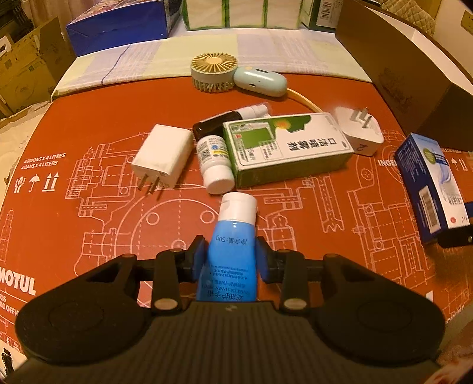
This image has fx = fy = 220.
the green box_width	61 mm.
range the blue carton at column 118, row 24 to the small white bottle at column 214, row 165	397 mm.
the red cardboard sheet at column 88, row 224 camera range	177 mm.
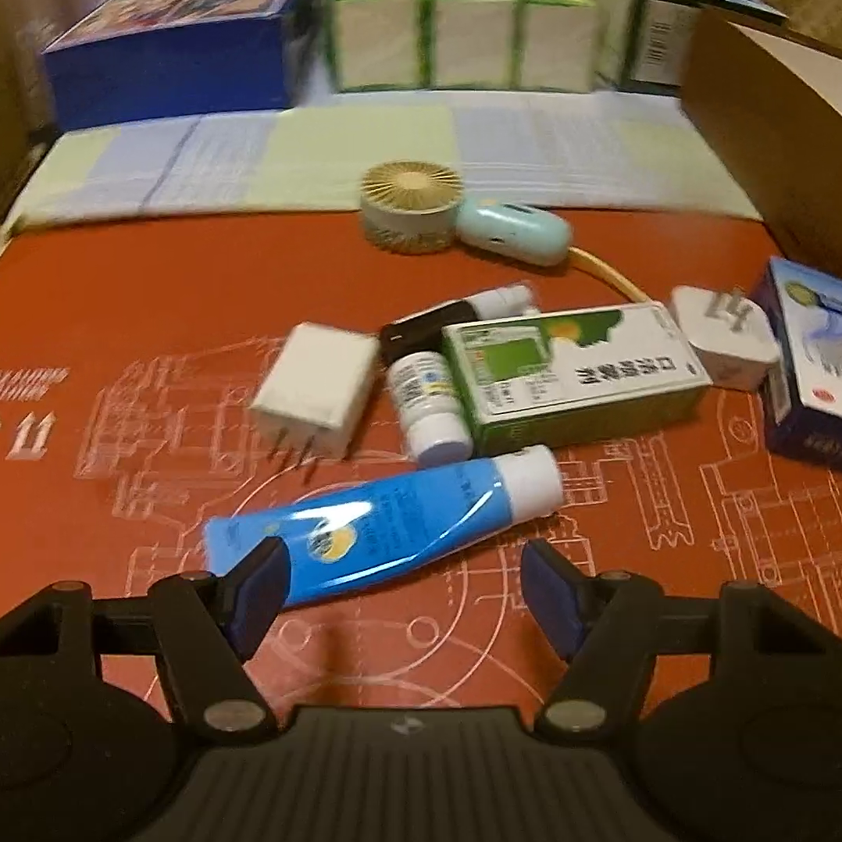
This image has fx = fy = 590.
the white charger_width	45 mm.
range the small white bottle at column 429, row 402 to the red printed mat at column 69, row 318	227 mm.
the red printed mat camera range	305 mm.
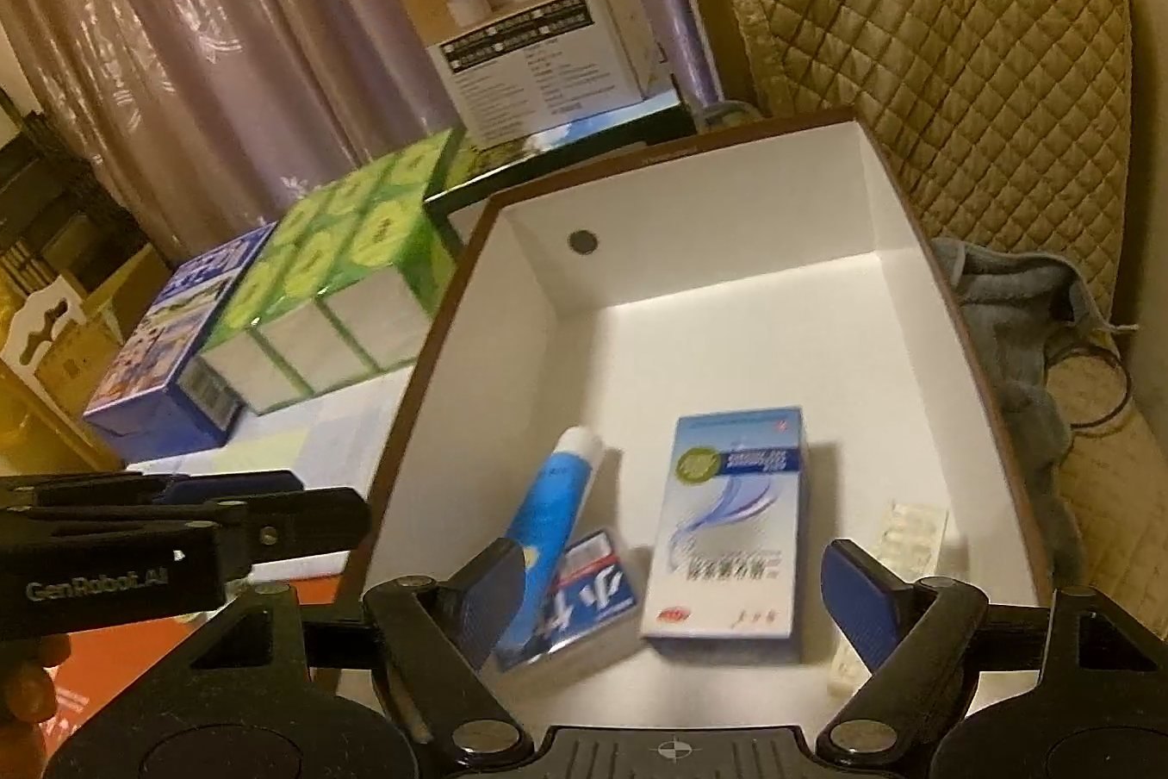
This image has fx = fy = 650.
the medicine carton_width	66 mm.
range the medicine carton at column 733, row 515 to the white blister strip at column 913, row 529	80 mm.
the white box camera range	349 mm.
